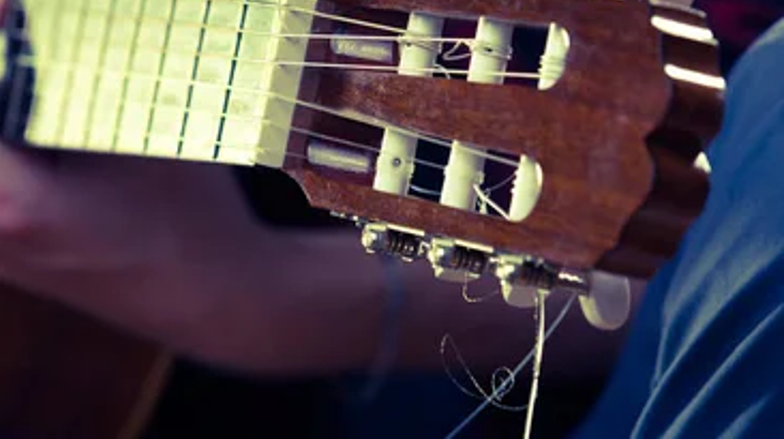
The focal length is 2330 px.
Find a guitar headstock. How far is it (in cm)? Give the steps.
Position in the image: (510, 116)
Edge pixels: (296, 112), (716, 120)
Apparent size = √((716 - 296)² + (120 - 112)²) = 420 px
True size ≈ 13.5 cm
Depth = focal length × true size / apparent size = 2330 × 13.5 / 420 = 74.9 cm
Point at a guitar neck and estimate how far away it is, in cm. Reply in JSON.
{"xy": [88, 48], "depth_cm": 94.5}
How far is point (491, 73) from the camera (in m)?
0.757
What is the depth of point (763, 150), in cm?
81.9
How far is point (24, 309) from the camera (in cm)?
114.5
